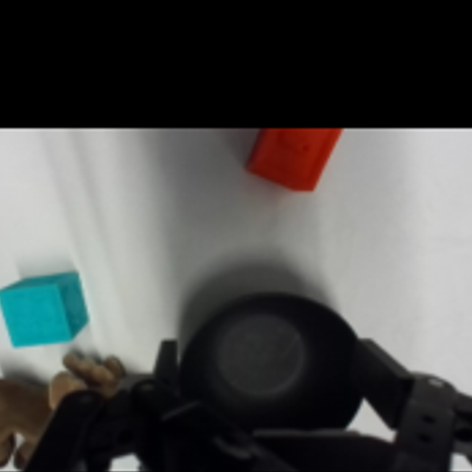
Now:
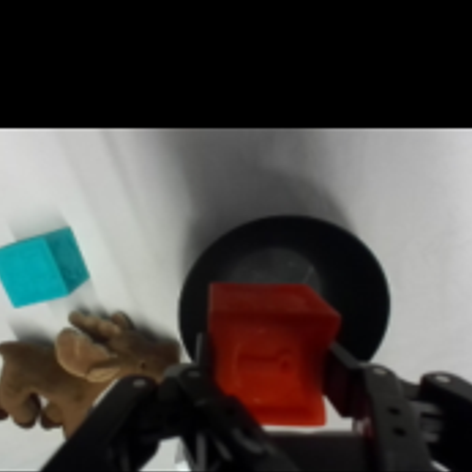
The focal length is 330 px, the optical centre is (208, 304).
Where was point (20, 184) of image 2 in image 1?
[36, 228]
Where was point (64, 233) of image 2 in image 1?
[71, 277]
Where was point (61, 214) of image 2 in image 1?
[69, 257]
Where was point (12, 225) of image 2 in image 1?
[19, 263]
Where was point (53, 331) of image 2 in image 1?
[44, 372]
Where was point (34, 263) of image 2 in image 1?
[42, 307]
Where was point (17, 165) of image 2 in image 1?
[37, 211]
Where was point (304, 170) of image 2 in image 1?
[300, 251]
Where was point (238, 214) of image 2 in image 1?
[238, 281]
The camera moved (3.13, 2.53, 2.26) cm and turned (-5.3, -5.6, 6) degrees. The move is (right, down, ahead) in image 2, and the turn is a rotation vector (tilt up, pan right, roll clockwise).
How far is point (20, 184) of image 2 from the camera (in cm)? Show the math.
Match in image 1: (36, 228)
Lens distortion: small
With the camera's turn undone = (36, 228) rotated by (5.3, 5.6, -6) degrees = (63, 216)
Parallax in x = 63 - 20 = 43 px
Pixels from centre = 63 - 208 = -145 px
Depth = (focal length * move right - pixels from centre * move ahead) / parallax = (330 * 3.13 - (-145) * 2.26) / 43 = (1032.9 - (-327.7)) / 43 = 1360.6 / 43 = 31.6 cm
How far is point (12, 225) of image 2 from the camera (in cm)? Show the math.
Match in image 1: (19, 263)
Lens distortion: small
With the camera's turn undone = (19, 263) rotated by (5.3, 5.6, -6) degrees = (53, 252)
Parallax in x = 53 - 12 = 41 px
Pixels from centre = 53 - 208 = -155 px
Depth = (focal length * move right - pixels from centre * move ahead) / parallax = (330 * 3.13 - (-155) * 2.26) / 41 = (1032.9 - (-350.3)) / 41 = 1383.2 / 41 = 33.7 cm
